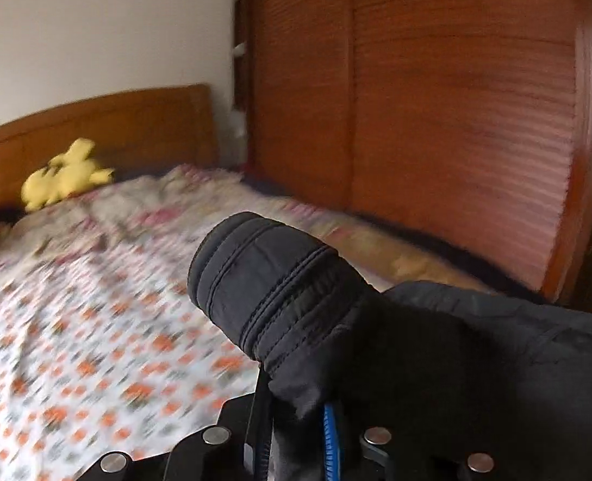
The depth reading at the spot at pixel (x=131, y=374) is 16.8 in.
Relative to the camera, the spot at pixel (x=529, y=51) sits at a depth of 18.1 in.
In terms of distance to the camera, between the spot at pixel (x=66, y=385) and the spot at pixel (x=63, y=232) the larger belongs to the spot at pixel (x=63, y=232).
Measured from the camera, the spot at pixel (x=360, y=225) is 31.1 in away.
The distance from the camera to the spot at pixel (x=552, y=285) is 20.5 in.
